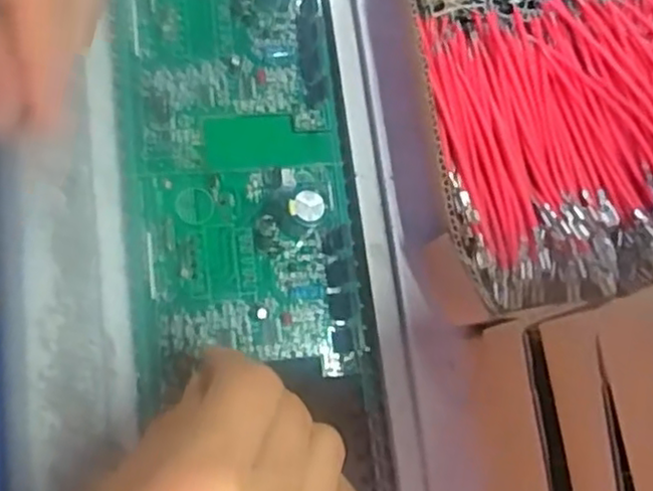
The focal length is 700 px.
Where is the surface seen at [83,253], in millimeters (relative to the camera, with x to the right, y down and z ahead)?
(-99, 3, 281)

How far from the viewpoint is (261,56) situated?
0.33 metres

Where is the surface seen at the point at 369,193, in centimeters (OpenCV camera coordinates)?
(1.9, -2.3, 31.3)

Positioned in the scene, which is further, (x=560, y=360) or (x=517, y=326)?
(x=517, y=326)

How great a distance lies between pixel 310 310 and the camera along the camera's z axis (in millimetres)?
306

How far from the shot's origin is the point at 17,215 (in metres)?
0.28

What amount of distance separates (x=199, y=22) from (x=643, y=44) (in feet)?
0.65

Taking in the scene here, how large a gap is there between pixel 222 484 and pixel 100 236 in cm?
13.4

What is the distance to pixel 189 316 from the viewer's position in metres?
0.29

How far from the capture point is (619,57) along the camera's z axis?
0.31m

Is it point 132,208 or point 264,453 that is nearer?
point 264,453

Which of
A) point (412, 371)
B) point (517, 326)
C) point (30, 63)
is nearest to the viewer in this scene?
point (30, 63)

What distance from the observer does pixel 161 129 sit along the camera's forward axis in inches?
12.11

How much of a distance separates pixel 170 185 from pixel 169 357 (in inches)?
2.93

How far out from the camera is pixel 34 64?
0.20 metres

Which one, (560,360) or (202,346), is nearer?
(560,360)

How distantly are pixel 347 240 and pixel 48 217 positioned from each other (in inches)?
5.05

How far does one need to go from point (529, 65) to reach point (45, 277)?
0.23 meters

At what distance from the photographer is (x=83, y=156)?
0.29m

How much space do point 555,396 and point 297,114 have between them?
0.17 meters

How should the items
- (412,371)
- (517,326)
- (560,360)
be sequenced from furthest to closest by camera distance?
(412,371) → (517,326) → (560,360)

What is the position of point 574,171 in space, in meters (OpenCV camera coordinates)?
(0.103, -0.031, 0.299)

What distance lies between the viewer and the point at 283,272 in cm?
30.8
